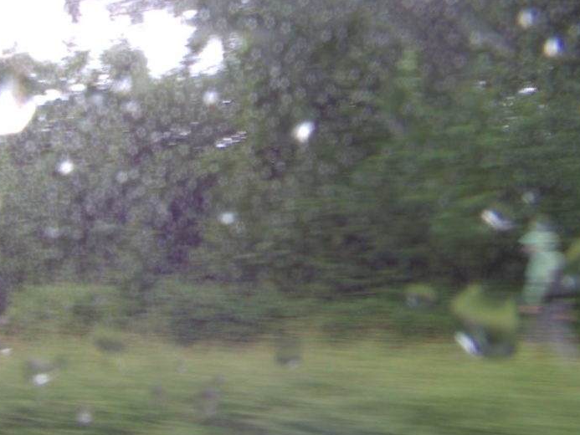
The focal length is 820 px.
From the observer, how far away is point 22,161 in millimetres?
22529

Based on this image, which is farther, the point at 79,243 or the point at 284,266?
the point at 79,243

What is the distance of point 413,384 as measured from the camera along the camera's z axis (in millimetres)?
5252

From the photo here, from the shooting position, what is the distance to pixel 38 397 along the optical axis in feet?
20.6

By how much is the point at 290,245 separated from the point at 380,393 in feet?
26.1

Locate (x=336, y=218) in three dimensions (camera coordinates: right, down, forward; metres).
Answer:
(0.69, 0.03, 13.14)

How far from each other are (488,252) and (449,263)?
0.58 m

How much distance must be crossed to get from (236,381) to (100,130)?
23.2 m

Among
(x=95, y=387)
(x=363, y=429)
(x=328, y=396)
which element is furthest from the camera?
(x=95, y=387)

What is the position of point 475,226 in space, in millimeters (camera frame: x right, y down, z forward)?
(2332, 125, 10884)

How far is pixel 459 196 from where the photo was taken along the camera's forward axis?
10980mm

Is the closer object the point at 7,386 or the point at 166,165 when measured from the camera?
the point at 7,386

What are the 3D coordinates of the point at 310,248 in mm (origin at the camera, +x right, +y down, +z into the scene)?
(281, 459, 12797)

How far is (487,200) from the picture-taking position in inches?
429

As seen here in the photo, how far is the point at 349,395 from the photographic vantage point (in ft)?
17.9

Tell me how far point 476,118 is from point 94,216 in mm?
13464

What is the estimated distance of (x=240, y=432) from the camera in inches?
211

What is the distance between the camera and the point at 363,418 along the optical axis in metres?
4.92

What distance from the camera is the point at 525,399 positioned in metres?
4.68

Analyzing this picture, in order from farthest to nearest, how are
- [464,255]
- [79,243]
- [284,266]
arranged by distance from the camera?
[79,243] > [284,266] > [464,255]

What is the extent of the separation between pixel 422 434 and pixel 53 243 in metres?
17.0

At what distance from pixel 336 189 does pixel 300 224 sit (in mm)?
759

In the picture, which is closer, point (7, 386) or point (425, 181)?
point (7, 386)
